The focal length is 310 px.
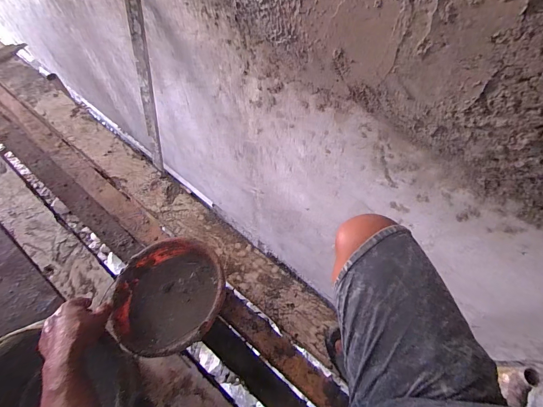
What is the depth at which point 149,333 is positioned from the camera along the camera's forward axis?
0.691 m

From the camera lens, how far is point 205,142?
5.749 ft

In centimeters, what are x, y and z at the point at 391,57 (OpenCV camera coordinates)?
(25.4, -30.9, 65.5)

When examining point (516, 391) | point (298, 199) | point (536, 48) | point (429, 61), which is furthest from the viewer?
point (298, 199)

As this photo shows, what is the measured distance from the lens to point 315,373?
74.0 centimetres

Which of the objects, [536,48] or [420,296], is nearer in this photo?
[420,296]

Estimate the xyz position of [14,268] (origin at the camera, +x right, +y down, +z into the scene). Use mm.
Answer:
(-713, 181, 857)

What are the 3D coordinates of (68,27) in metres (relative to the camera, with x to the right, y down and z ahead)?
(-1.319, -1.140, 2.007)

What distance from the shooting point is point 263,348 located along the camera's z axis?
30.49 inches

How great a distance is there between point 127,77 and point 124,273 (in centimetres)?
157.6

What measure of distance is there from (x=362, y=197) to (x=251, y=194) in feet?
2.827

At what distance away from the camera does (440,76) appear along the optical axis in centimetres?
61.5

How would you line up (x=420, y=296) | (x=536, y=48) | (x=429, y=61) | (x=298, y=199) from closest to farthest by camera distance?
(x=420, y=296)
(x=536, y=48)
(x=429, y=61)
(x=298, y=199)

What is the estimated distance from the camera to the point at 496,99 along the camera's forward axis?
22.74 inches

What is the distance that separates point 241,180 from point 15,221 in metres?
1.065

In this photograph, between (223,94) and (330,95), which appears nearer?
(330,95)

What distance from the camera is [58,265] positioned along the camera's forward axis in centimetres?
85.5

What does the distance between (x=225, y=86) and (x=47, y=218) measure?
0.737 meters

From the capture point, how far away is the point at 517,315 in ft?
3.289

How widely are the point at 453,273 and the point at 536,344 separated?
339mm

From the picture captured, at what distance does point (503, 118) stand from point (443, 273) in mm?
674

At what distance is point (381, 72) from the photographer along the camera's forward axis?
694 millimetres
